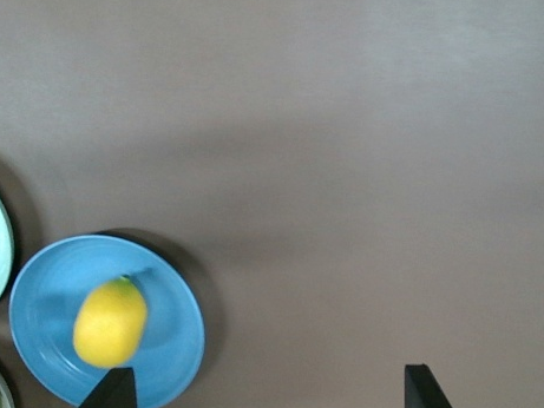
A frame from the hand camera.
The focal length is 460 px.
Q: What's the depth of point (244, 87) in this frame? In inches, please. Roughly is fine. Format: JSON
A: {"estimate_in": 16}
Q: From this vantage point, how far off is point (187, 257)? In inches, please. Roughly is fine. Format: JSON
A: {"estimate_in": 18}
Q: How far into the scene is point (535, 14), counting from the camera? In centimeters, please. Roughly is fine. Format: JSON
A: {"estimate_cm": 37}
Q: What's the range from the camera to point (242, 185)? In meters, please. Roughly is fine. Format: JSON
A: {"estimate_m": 0.44}
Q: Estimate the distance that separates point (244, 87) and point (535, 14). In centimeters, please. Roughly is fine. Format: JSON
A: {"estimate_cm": 26}
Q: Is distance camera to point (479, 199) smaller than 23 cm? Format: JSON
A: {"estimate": false}
